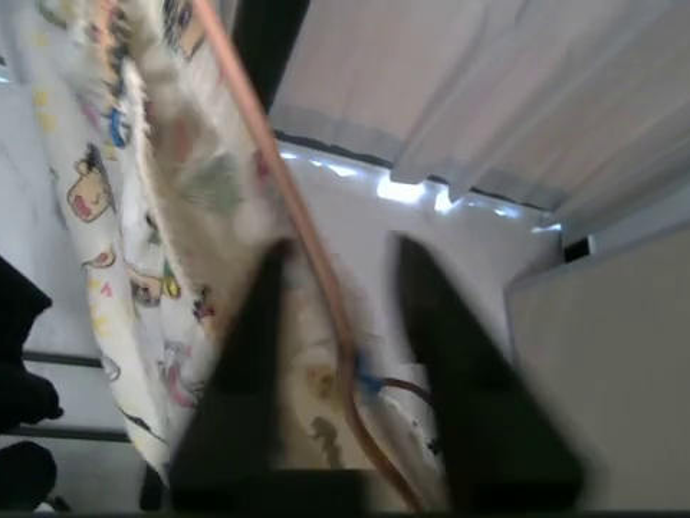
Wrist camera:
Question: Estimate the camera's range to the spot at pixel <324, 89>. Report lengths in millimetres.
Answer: It's roughly 1215 mm from the lens.

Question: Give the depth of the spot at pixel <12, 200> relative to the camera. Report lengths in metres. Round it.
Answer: 1.01 m, roughly.

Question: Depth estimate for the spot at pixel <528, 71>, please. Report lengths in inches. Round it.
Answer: 44 in from the camera.

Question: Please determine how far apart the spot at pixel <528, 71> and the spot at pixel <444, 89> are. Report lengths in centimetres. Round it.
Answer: Roughly 19 cm in a straight line.

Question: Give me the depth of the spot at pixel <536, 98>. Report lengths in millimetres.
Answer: Approximately 1168 mm.

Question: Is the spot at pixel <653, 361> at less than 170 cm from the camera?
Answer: yes

